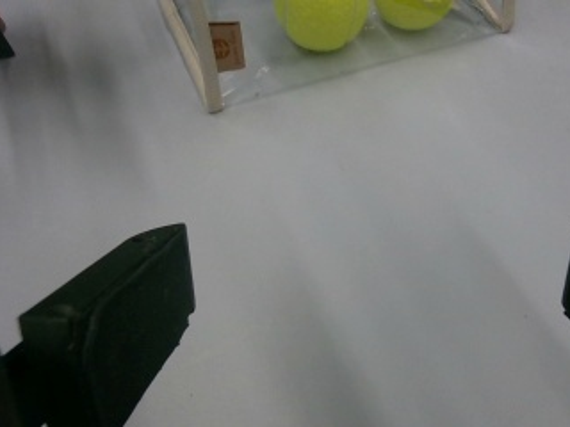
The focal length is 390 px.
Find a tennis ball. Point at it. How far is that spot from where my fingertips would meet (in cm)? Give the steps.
Where the fingertips would meet: pixel (375, 235), depth: about 11.2 cm
Tennis ball: pixel (323, 22), depth: about 26.6 cm
Ahead = object depth - fingertip depth = 26.6 - 11.2 = 15.4 cm
Right of the fingertips: about -2.4 cm
Down from the fingertips: about -13.8 cm
Distance = sqrt(ahead^2 + right^2 + down^2) = sqrt(15.4^2 + (-2.4)^2 + (-13.8)^2) = 20.8 cm
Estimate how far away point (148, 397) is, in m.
0.170
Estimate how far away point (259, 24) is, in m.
0.311
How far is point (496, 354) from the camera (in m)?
0.185
